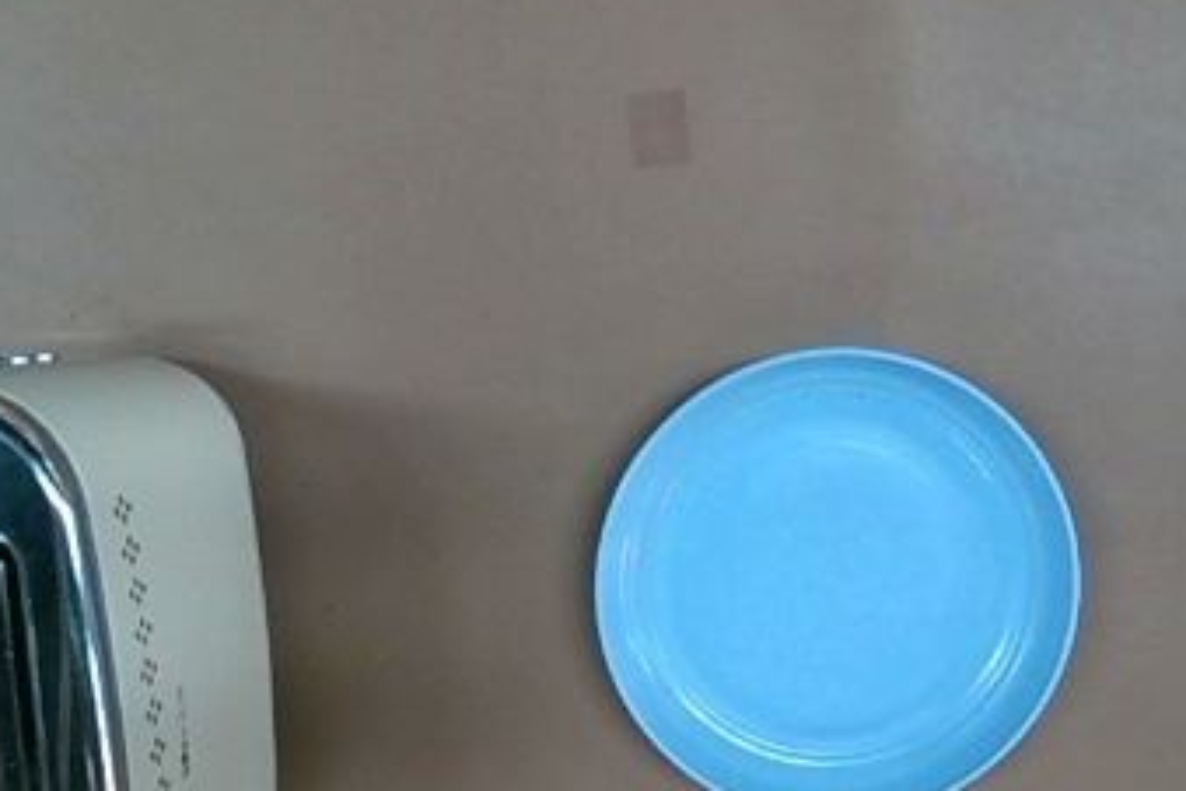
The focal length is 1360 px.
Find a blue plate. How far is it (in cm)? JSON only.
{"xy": [834, 547], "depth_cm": 57.1}
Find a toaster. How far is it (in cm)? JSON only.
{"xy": [12, 537], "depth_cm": 39.4}
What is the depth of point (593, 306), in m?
0.565
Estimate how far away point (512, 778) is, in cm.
59.0
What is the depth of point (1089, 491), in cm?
57.4
